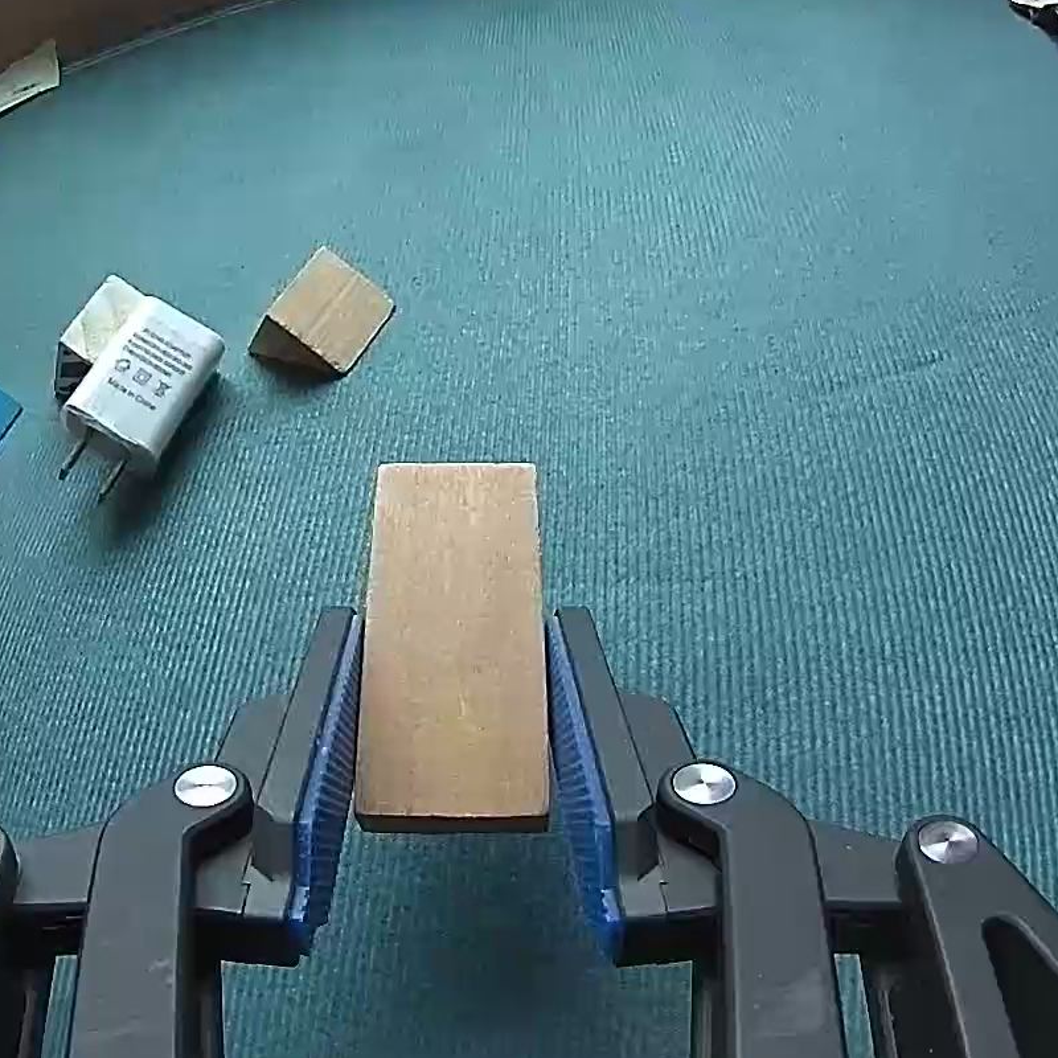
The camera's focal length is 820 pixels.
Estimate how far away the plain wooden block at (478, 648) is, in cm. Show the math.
Physical size ≈ 2.5 cm
Edges: (365, 648), (542, 648)
Size in the image = 542 - 365 = 177 px
Depth = focal length * physical size / size in the image = 820 * 2.5 / 177 = 11.6 cm
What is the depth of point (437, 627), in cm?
11.5
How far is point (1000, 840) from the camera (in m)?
0.108
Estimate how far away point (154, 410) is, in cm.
20.7
